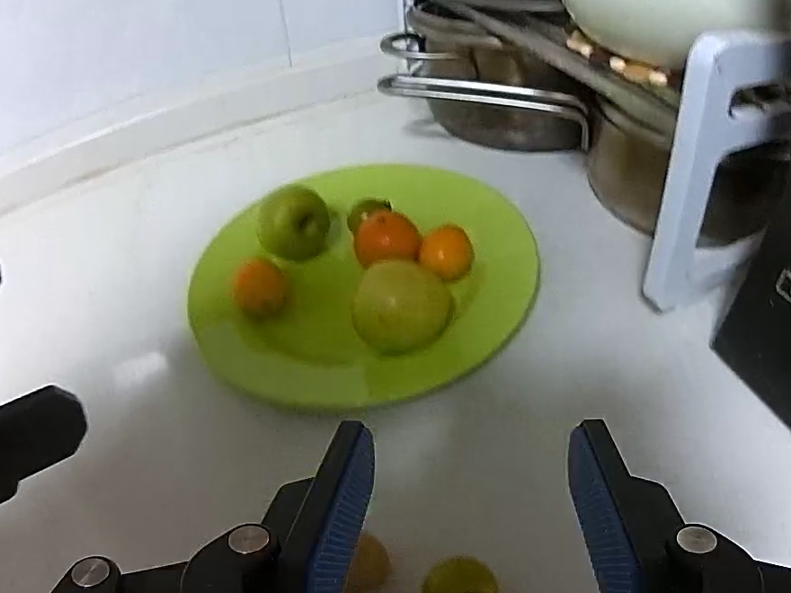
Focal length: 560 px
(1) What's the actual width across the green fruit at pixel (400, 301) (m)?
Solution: Looks like 0.048 m.
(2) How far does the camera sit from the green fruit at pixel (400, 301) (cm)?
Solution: That's 27.4 cm.
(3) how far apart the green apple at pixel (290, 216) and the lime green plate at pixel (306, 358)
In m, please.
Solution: They're about 0.096 m apart.
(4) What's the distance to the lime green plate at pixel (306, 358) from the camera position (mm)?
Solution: I'd say 293 mm.
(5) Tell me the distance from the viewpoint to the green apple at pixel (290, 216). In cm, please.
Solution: About 33.5 cm.
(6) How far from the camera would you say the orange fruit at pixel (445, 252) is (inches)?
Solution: Depth: 12.9 in.
